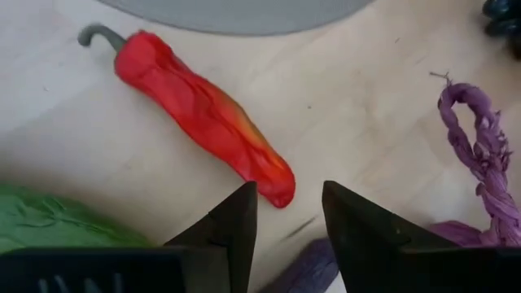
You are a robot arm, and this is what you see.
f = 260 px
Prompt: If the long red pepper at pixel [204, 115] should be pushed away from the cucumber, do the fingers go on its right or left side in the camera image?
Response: Left.

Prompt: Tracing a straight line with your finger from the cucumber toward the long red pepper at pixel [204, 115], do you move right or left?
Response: Right.

